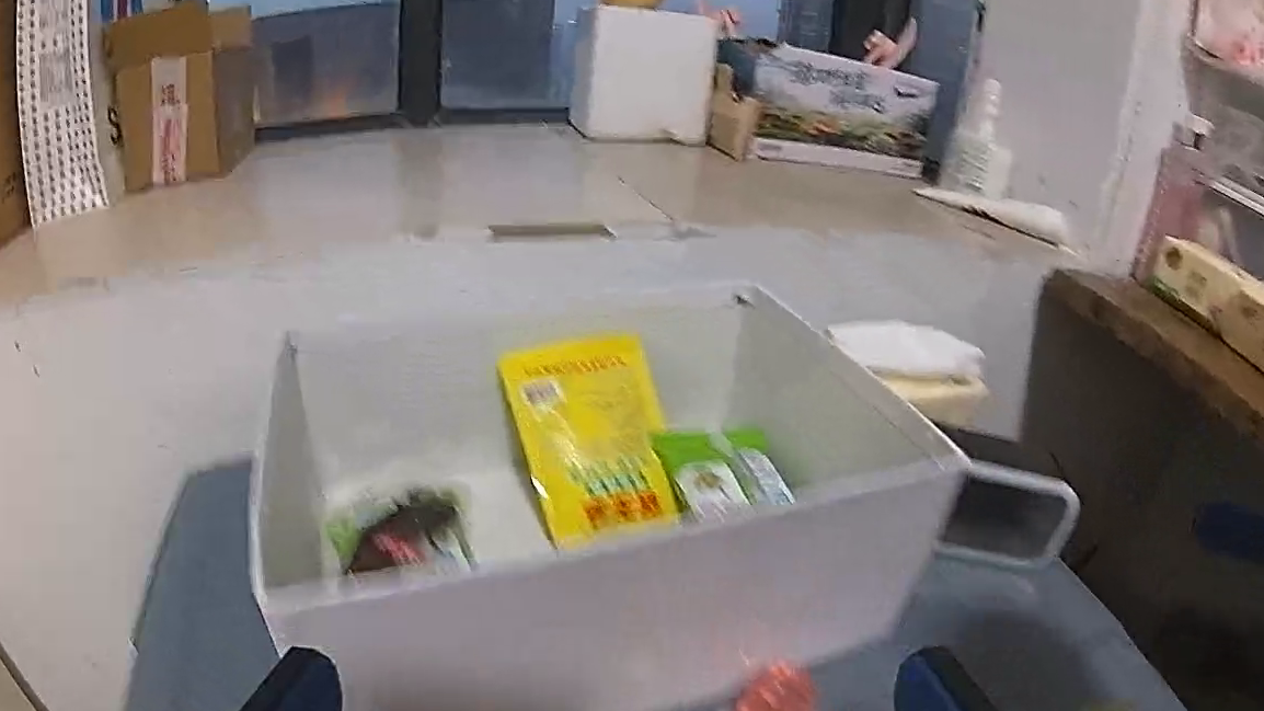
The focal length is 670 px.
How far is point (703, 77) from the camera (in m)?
0.762
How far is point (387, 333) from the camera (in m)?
0.351
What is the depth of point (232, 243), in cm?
42.1
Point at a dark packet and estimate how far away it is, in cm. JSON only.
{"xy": [406, 538], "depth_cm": 33.2}
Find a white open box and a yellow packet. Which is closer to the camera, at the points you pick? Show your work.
White open box: pixel (593, 631), depth ≈ 23.4 cm
Yellow packet: pixel (587, 439), depth ≈ 38.1 cm
Depths: 23.4 < 38.1
Closer: white open box
